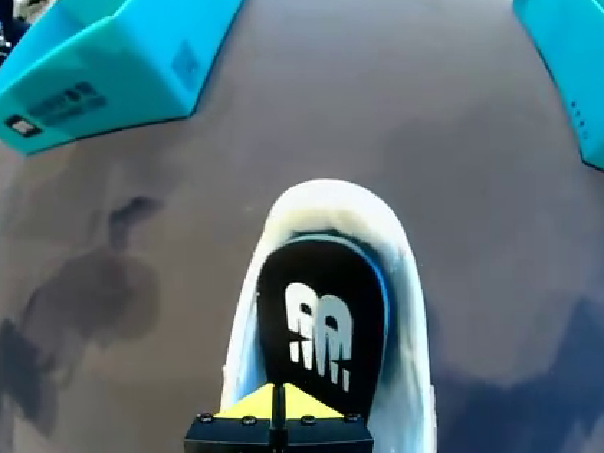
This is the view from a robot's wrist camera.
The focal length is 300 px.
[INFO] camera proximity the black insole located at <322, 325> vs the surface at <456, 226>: The black insole located at <322, 325>
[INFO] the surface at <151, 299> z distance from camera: 0.23 metres
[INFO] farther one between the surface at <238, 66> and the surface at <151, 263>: The surface at <238, 66>
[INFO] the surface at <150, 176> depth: 0.27 metres
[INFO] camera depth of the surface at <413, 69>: 0.26 metres
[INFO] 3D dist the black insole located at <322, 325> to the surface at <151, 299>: 0.18 metres
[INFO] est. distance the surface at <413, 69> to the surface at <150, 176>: 0.28 metres
